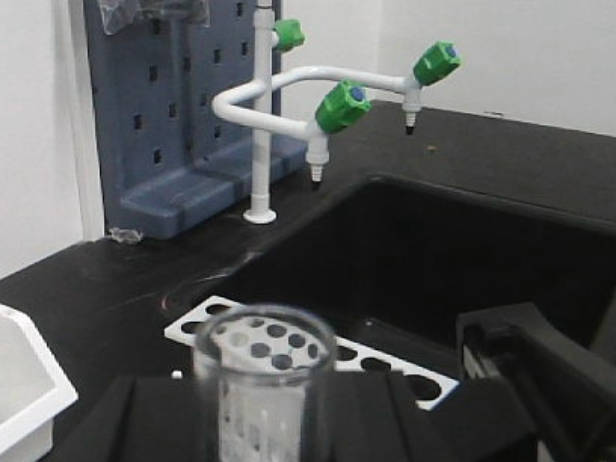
Taking depth into account, what's the distance between the spot at (393, 5) and the spot at (612, 421)? approx. 53.5 inches
Under 70 inches from the camera, the spot at (184, 308)? Reply YES or NO. YES
Which is at a greater distance from the camera, the spot at (160, 106) or the spot at (612, 421)? the spot at (160, 106)
How far does the camera sit from the spot at (360, 287)? approx. 47.0 inches
From the camera, how far is the spot at (393, 5)? approx. 59.3 inches
